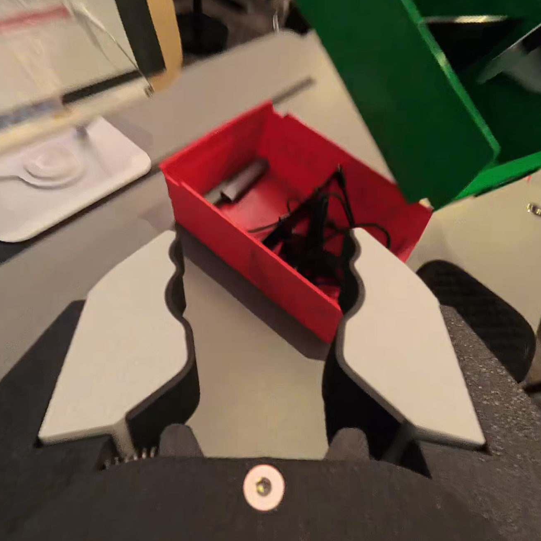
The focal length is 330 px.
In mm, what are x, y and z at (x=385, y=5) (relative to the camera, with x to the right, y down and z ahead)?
(94, -218, 262)

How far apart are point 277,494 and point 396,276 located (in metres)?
0.070

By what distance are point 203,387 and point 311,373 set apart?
12.6 cm

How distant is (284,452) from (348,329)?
12.69 inches

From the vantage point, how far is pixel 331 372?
3.16 inches

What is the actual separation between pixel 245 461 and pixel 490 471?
0.134 feet

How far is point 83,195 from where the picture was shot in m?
0.442

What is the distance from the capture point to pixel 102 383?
69 millimetres

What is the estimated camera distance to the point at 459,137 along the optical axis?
0.831 feet

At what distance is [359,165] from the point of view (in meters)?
0.450

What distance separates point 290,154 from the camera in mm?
506

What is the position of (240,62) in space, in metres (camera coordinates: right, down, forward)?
(-0.063, -0.442, 0.683)

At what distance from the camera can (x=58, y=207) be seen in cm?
42.4

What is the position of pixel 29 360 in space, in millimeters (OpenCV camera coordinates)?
(-52, 19, 73)

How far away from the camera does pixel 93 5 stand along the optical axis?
1.015ft

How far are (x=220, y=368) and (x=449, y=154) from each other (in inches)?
12.13

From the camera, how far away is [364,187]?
468mm
